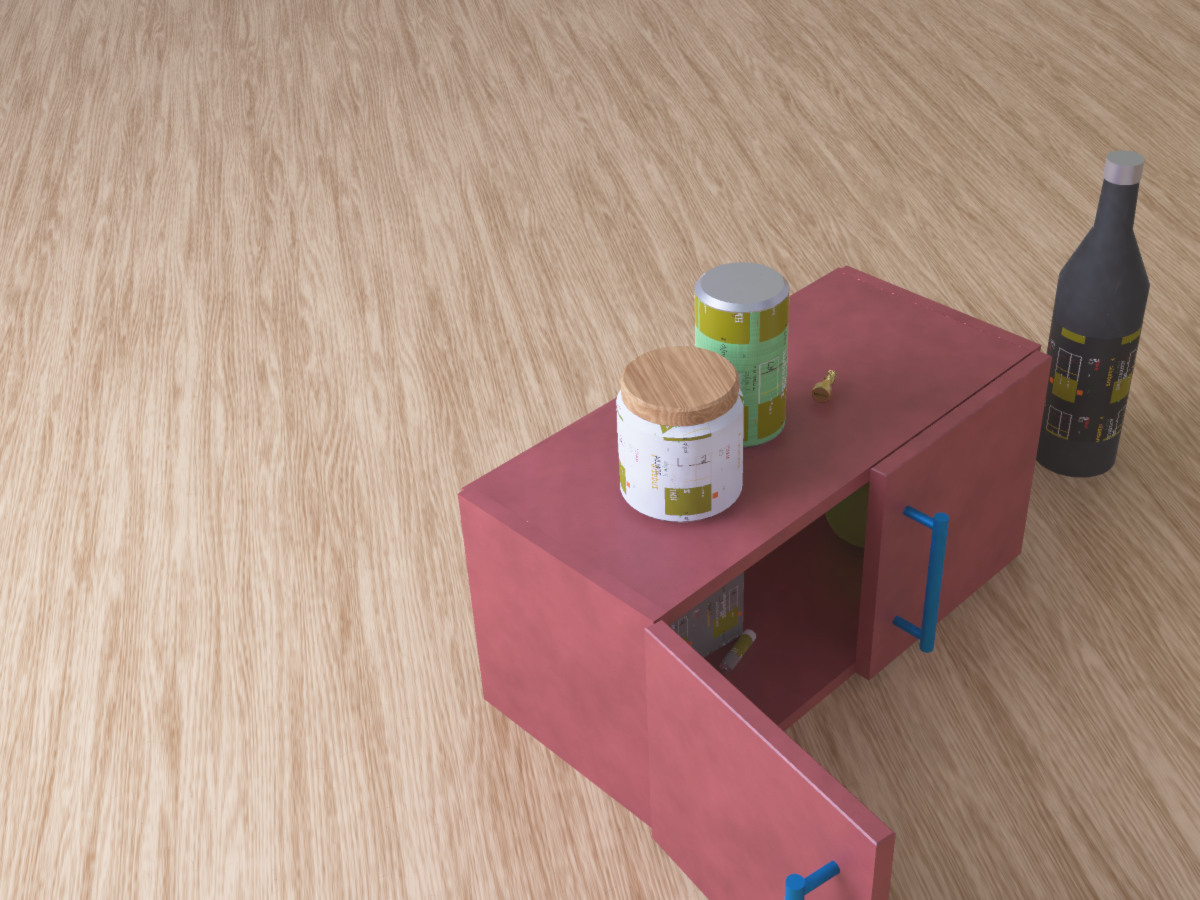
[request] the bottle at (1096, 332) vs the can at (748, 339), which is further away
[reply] The bottle.
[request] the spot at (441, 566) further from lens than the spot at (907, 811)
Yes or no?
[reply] Yes.
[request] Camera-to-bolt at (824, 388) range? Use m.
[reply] 1.118 m.
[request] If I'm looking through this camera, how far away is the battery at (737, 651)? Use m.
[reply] 1.175 m.
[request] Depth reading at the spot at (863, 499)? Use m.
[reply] 1.238 m.
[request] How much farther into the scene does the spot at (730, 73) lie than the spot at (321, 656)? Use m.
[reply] 0.955 m.
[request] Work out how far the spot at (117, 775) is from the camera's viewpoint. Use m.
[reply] 1.129 m.
